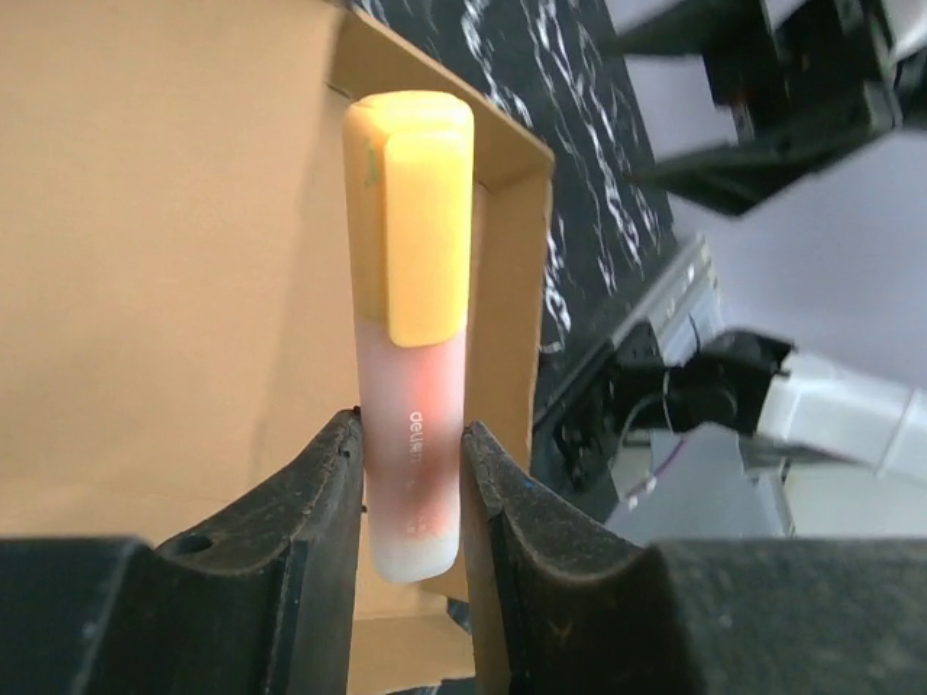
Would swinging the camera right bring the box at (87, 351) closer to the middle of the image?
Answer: No
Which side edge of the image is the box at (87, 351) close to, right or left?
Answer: Left
